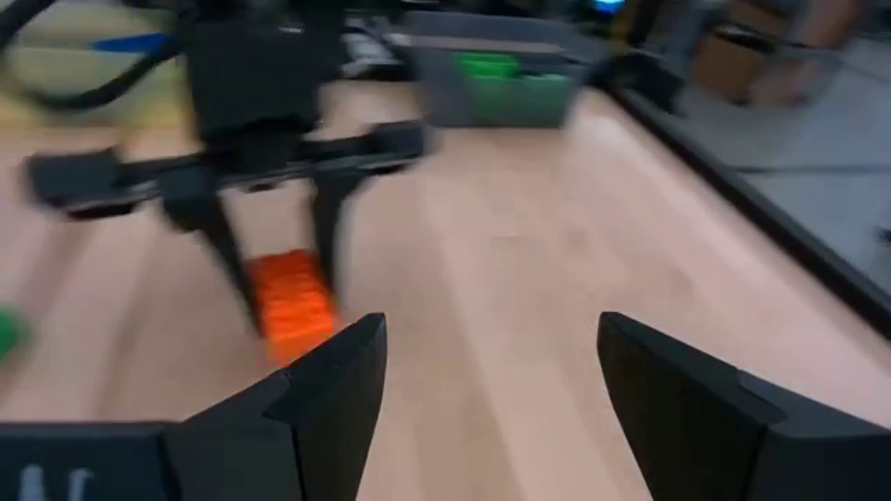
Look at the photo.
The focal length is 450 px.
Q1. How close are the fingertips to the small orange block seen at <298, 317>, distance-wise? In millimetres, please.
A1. Around 143 mm

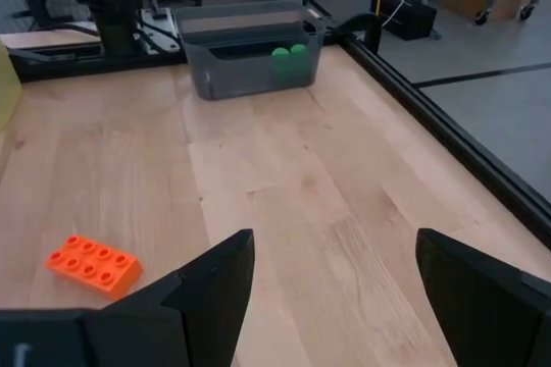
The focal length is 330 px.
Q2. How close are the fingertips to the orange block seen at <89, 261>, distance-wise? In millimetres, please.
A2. Around 232 mm

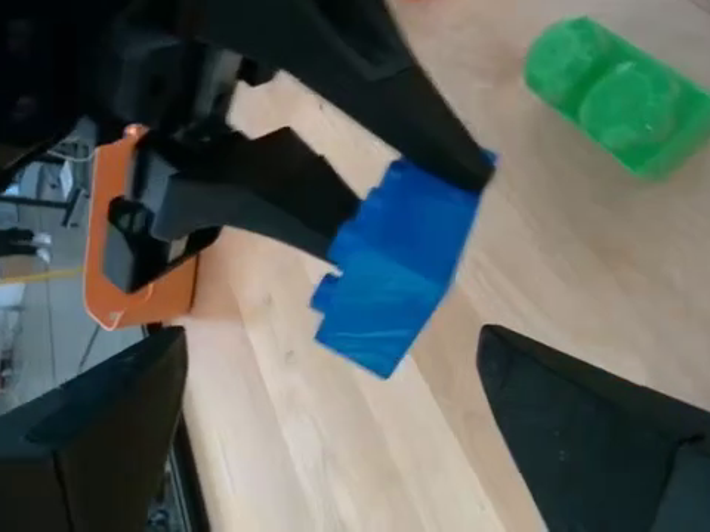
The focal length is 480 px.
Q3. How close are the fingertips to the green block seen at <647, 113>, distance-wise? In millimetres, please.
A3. Around 127 mm

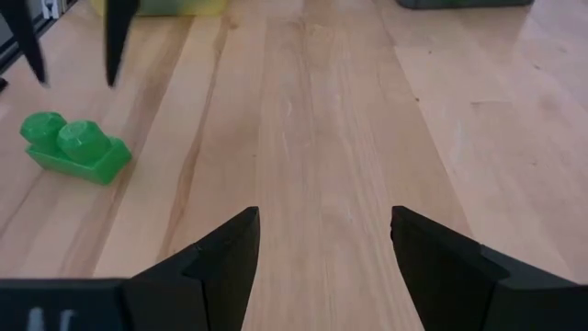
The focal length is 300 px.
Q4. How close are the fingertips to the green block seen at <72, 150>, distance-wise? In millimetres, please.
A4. Around 182 mm

